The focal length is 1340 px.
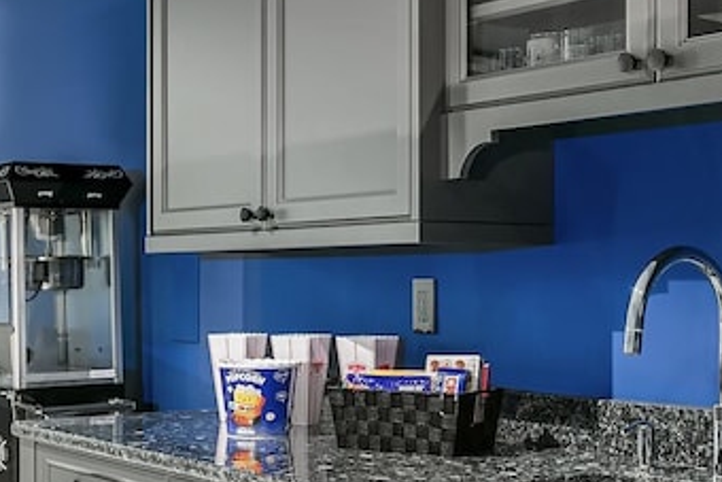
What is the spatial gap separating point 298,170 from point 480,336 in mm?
549

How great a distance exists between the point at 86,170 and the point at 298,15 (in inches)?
54.4

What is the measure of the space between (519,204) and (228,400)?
2.71 ft

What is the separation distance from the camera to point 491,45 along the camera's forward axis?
2.51 metres

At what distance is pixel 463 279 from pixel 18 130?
2.44 m

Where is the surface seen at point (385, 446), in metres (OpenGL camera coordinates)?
(0.05, -0.41, -2.65)

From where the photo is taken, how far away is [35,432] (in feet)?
10.6

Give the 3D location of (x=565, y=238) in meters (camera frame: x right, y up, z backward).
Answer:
(0.42, 0.00, -2.77)

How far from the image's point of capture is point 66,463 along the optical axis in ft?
10.1

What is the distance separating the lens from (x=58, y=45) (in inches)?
182

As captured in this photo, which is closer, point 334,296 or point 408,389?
point 408,389

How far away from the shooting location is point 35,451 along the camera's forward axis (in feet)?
10.6

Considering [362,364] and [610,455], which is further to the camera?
[362,364]

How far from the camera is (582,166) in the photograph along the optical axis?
273 cm

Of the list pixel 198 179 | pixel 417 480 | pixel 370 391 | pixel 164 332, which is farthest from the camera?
pixel 164 332

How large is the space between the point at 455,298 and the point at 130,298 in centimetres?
156

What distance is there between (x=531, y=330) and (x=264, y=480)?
75 cm

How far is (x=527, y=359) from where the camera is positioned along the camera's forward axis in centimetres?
285

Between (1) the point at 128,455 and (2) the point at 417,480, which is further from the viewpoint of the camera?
(1) the point at 128,455

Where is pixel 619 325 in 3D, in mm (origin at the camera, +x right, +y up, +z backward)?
(512, -169, -2643)

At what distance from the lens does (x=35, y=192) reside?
3949 millimetres

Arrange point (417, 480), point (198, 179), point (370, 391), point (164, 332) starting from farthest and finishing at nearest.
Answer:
1. point (164, 332)
2. point (198, 179)
3. point (370, 391)
4. point (417, 480)

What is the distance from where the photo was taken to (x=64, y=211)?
406cm
